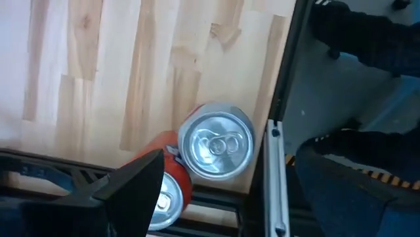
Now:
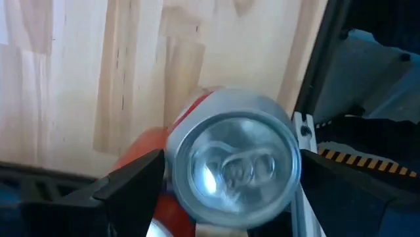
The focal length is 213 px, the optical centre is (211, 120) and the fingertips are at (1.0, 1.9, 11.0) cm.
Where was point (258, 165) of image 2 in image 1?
[229, 144]
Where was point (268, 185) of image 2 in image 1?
[236, 155]
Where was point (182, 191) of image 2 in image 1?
[186, 158]
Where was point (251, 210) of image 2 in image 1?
[226, 171]
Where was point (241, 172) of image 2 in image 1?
[219, 147]
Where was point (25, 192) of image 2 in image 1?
[74, 176]
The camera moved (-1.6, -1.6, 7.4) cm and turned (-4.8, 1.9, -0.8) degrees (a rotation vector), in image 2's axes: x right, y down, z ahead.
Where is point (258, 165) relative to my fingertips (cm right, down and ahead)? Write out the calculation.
Match in image 1: (229, 144)
Lens distortion: small
Without the rotation = (229, 144) rotated by (4.8, -1.9, 0.8) degrees = (222, 126)
Disparity in y = 126 - 165 = -39 px
Pixels from centre = 126 - 120 = 6 px
Depth = (focal length * move down - pixels from centre * move ahead) / disparity = (213 * (-1.6) - 6 * 7.4) / (-39) = (-340.8 - 44.4) / (-39) = -385.2 / (-39) = 9.9 cm
Right of the camera = (x - centre x) * depth / focal length = (258 - 211) * 9.9 / 213 = 2.2 cm
Down from the camera = (y - centre y) * depth / focal length = (165 - 120) * 9.9 / 213 = 2.1 cm
From the fingertips = (right, down, depth) - fingertips = (2.2, 2.1, 9.9) - (1.0, 1.9, 11.0) = (1.2, 0.2, -1.1) cm
Between the fingers? yes
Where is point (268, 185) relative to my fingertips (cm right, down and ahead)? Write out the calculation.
Match in image 1: (236, 155)
Lens distortion: small
Without the rotation = (236, 155) rotated by (4.8, -1.9, 0.8) degrees = (228, 137)
Disparity in y = 137 - 185 = -48 px
Pixels from centre = 137 - 120 = 17 px
Depth = (focal length * move down - pixels from centre * move ahead) / disparity = (213 * (-1.6) - 17 * 7.4) / (-48) = (-340.8 - 125.8) / (-48) = -466.6 / (-48) = 9.7 cm
Right of the camera = (x - centre x) * depth / focal length = (268 - 211) * 9.7 / 213 = 2.6 cm
Down from the camera = (y - centre y) * depth / focal length = (185 - 120) * 9.7 / 213 = 3.0 cm
From the fingertips = (right, down, depth) - fingertips = (2.6, 3.0, 9.7) - (1.0, 1.9, 11.0) = (1.6, 1.1, -1.3) cm
Between the fingers? yes
